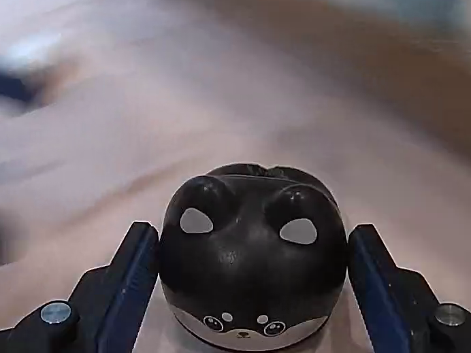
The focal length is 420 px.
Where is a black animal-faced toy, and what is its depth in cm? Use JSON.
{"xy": [252, 273], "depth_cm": 9.8}
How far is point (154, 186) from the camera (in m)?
0.19
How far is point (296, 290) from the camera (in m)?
0.10
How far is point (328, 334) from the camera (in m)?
0.13
